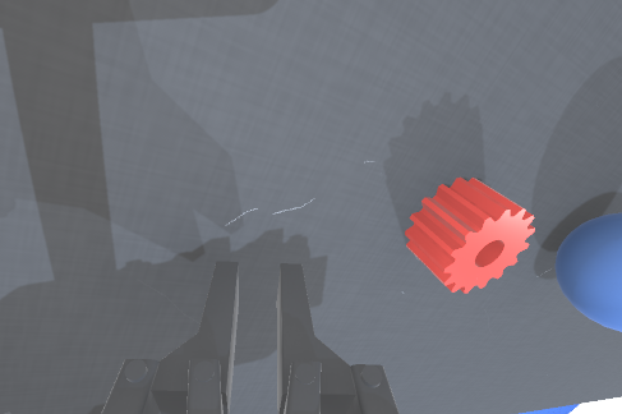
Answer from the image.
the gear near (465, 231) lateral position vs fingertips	Right by 7 centimetres
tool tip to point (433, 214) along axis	3 centimetres
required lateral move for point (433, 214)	Right
